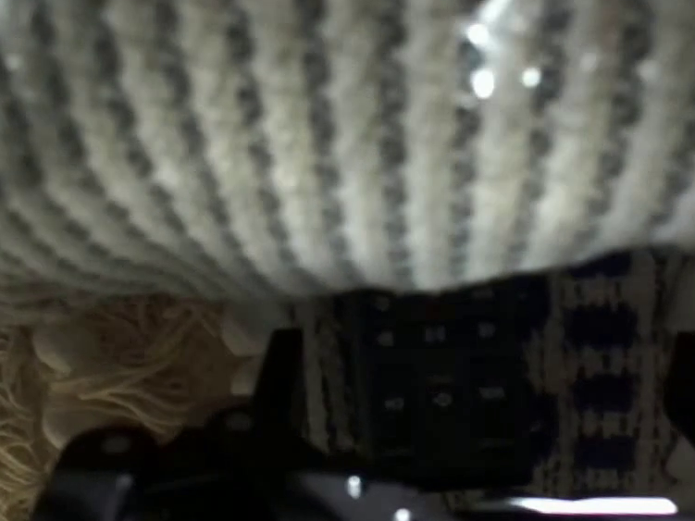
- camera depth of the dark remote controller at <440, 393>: 194 millimetres
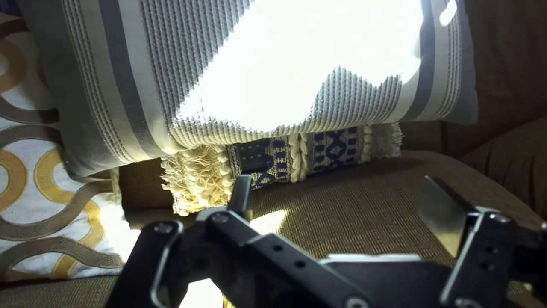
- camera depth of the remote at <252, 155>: 518 millimetres
